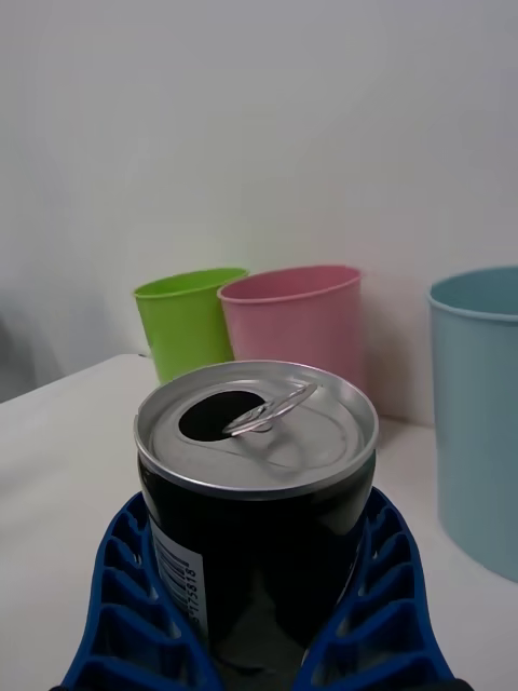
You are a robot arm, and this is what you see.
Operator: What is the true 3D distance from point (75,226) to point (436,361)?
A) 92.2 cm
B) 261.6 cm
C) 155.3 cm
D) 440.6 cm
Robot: A
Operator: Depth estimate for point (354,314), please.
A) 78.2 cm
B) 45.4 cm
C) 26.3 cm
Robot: B
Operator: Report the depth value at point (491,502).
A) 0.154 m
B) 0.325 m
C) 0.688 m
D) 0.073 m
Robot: B
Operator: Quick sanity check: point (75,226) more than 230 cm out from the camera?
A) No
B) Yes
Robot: A
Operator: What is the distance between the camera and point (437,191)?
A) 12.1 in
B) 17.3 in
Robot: B
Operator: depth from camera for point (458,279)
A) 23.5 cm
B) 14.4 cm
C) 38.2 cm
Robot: C
